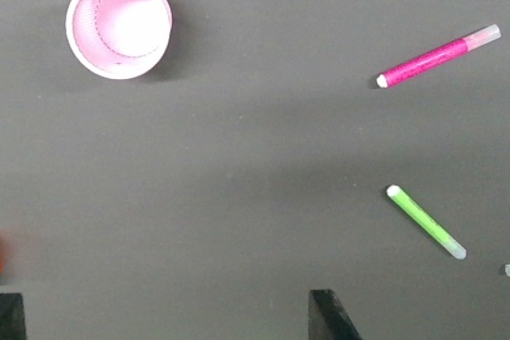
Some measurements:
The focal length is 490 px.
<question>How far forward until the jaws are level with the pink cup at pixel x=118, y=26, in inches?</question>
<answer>About 14.3 in, forward only.</answer>
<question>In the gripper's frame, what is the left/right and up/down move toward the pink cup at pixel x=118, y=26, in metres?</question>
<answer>The gripper should go 0.076 m left and 0.150 m up.</answer>
